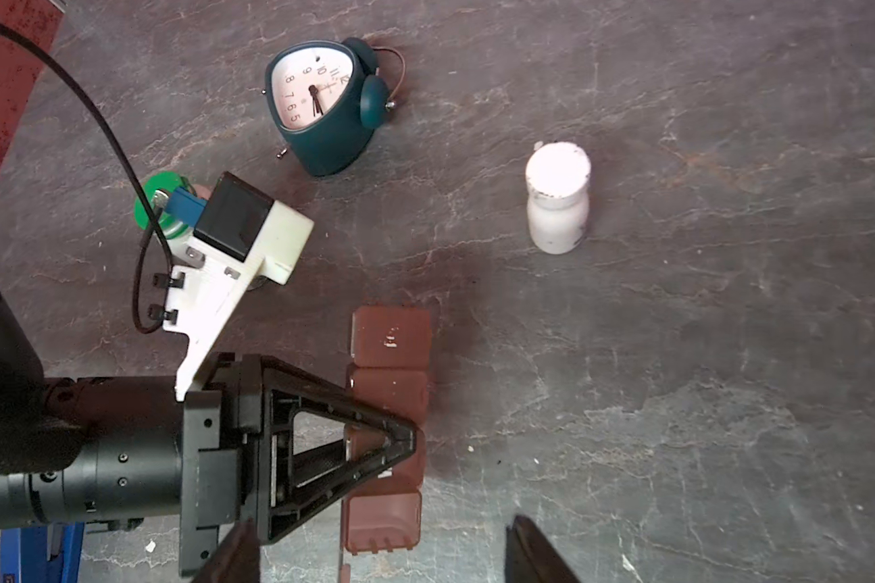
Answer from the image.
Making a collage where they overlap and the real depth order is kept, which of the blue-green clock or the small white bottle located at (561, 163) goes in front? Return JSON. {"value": "the small white bottle"}
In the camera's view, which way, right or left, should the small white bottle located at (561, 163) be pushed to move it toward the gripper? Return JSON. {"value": "left"}
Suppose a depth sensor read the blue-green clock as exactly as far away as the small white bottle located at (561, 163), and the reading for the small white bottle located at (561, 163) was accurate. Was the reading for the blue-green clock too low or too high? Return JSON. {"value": "too low"}
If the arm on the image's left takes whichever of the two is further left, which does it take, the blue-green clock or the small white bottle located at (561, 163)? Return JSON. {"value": "the blue-green clock"}
